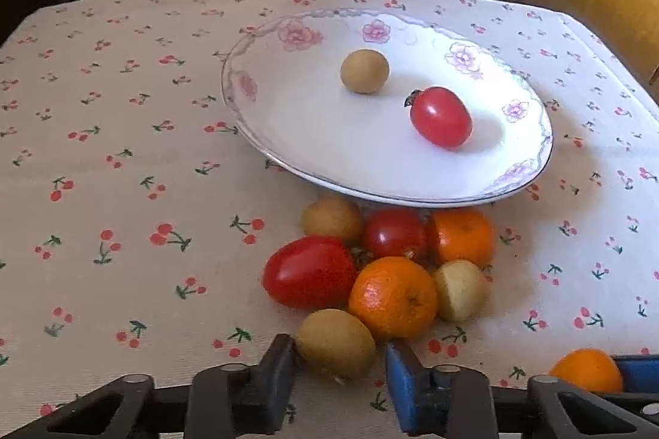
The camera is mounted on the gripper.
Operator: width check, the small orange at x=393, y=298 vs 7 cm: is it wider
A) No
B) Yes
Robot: A)
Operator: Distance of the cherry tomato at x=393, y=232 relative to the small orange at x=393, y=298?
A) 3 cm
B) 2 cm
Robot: A)
